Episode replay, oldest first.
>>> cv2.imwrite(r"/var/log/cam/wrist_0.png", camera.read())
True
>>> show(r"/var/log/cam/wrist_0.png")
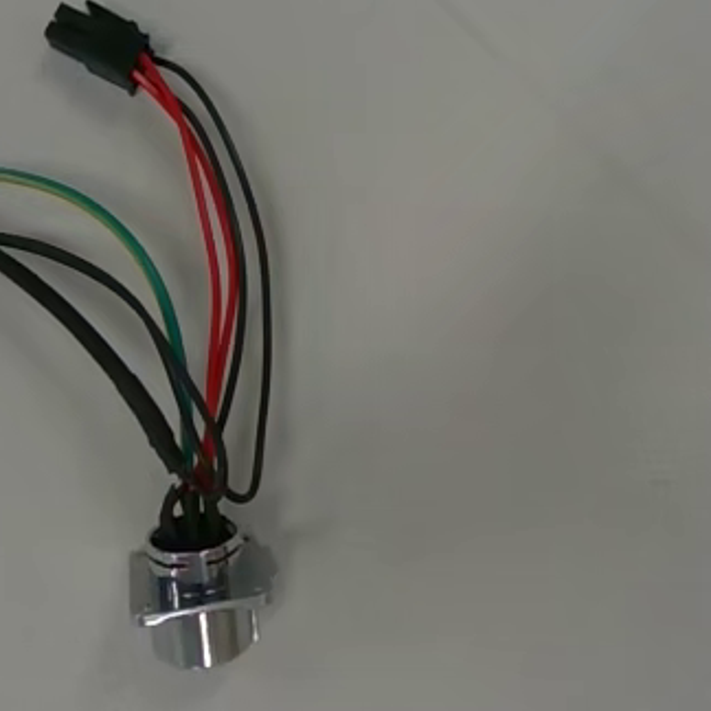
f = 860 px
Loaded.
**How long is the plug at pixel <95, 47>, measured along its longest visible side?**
Roughly 1.0 in

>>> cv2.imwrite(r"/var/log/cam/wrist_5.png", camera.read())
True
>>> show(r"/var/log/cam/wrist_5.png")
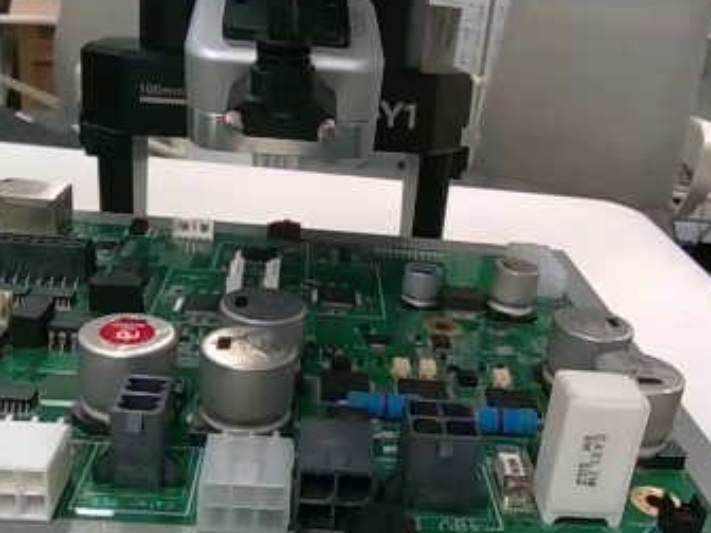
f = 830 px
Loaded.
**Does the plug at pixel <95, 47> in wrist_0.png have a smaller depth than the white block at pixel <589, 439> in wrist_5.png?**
No

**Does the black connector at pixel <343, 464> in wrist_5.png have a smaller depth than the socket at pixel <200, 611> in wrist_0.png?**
Yes

